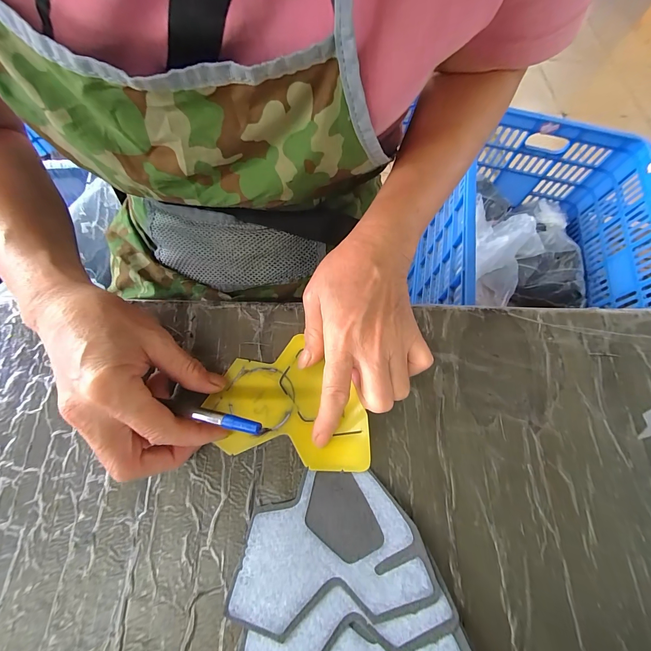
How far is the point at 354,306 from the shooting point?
20.6 cm

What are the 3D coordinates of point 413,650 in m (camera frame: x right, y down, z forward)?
(0.051, 0.187, 0.175)

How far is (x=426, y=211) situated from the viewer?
0.239m

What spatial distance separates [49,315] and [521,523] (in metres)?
0.339

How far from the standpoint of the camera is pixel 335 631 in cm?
18.0

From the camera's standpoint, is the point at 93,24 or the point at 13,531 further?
the point at 13,531

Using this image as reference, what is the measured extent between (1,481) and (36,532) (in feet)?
0.144

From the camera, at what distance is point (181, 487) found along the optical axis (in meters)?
0.212

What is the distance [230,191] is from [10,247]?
14.5 centimetres

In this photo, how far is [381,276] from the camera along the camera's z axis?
21.2cm

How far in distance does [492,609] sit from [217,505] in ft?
0.632

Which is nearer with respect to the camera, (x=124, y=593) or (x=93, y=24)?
(x=93, y=24)

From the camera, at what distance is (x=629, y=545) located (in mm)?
212

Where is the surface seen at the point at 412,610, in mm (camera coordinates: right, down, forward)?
(52, 169, 181)

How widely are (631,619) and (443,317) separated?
0.748 ft

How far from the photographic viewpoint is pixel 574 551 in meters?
0.209

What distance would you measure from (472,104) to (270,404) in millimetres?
291

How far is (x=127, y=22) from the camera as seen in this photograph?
0.135 m

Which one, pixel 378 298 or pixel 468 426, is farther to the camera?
pixel 468 426

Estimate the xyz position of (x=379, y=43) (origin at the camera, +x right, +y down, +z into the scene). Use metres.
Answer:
(0.026, -0.139, 0.150)

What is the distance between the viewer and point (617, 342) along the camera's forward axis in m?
0.262
